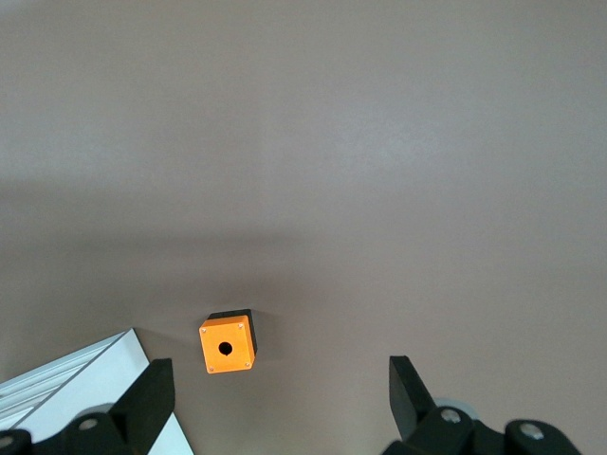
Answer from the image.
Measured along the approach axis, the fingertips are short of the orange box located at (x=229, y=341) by 39.4 centimetres.
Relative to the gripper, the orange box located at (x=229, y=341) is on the left.
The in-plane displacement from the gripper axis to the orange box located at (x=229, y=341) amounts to 10.5 centimetres left and 16.3 centimetres down.
